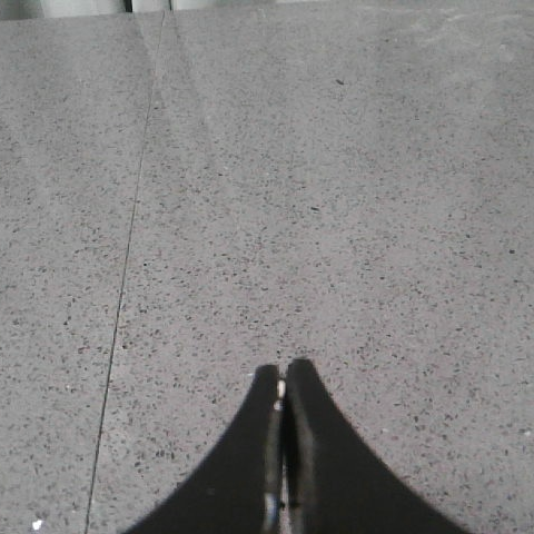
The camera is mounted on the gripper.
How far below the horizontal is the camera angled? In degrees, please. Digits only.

47

